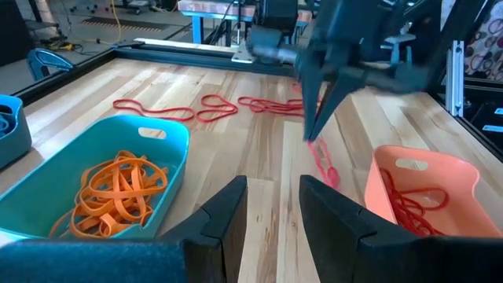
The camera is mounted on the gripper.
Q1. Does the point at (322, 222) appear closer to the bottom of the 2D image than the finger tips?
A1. Yes.

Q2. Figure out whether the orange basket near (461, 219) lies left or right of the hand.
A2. Right.

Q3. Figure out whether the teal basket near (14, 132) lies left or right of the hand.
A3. Left.

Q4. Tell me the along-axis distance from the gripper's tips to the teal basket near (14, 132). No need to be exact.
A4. 17cm.

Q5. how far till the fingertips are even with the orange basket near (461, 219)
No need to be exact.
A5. 11cm.

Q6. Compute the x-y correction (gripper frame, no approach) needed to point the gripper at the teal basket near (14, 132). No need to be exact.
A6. Left 28cm, down 3cm.

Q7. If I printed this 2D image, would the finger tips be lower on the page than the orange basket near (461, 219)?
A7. No.

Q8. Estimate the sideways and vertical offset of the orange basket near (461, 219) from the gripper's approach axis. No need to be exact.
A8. Right 20cm, down 10cm.

